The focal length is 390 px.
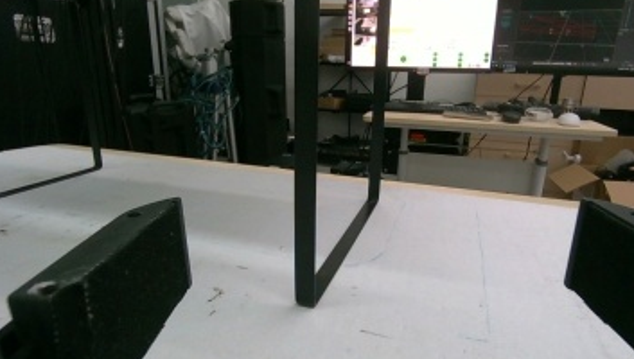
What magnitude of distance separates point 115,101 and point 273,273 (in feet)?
6.302

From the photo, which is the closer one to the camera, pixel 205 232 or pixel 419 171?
pixel 205 232

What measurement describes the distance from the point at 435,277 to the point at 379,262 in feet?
0.136

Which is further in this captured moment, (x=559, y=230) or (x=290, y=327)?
(x=559, y=230)

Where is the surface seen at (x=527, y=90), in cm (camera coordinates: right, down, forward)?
(118.6, -50.1, 213.3)

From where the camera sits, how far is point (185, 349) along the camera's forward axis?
19.9 cm

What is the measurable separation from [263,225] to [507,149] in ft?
6.965

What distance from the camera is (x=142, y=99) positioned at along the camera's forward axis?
7.027ft

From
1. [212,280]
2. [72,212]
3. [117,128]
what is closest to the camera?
[212,280]

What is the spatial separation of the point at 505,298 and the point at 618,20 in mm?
1520

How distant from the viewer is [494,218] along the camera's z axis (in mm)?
366

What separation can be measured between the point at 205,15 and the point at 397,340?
2.600 m

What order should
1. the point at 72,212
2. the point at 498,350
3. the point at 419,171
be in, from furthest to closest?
the point at 419,171 → the point at 72,212 → the point at 498,350

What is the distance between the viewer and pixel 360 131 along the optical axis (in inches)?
125.68

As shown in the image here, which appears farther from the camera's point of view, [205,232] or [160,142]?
[160,142]

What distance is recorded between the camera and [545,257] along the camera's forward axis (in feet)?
0.951

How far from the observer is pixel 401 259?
0.289m

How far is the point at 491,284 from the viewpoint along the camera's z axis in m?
0.256

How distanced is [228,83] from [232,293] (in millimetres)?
2373

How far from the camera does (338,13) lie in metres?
3.088

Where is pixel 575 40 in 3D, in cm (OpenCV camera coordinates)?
(94.2, -50.7, 136.7)

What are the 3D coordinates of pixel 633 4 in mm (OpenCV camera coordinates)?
(1061, -588, 1252)

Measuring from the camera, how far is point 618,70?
1.300 m
